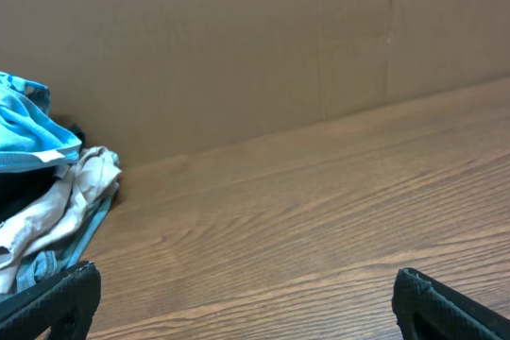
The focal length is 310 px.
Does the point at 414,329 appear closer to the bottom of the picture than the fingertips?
yes

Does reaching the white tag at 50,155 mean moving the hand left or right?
left

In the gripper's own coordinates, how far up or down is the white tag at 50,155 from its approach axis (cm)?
7.0 down

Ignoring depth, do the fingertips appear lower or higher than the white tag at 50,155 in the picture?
lower

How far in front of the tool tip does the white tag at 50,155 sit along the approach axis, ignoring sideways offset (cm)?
26.2

